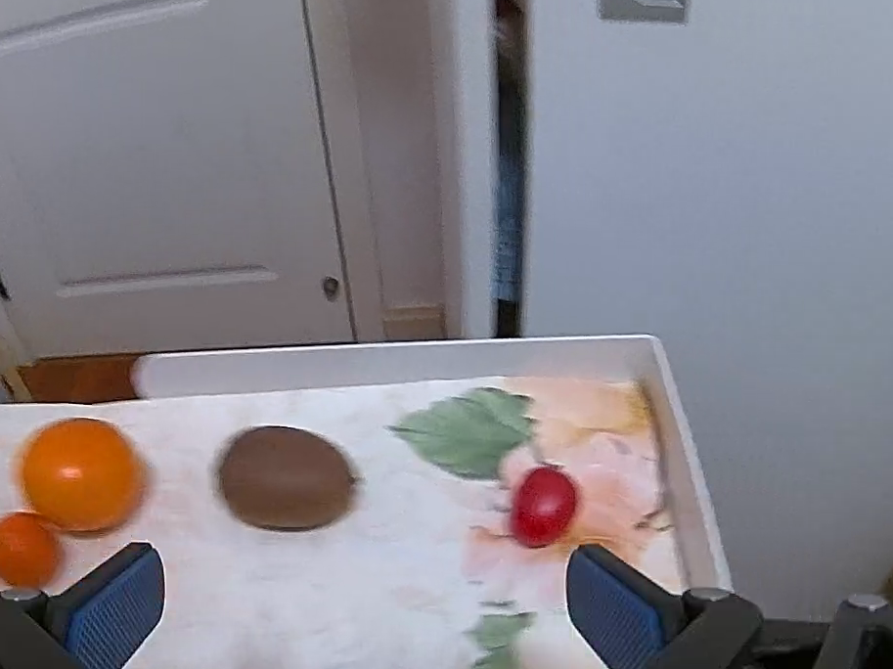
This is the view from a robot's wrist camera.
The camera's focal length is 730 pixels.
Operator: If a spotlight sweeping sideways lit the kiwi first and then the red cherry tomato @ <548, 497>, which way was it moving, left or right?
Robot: Right.
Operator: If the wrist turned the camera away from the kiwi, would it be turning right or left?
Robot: Right.
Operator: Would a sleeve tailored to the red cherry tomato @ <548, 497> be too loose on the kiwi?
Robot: No.
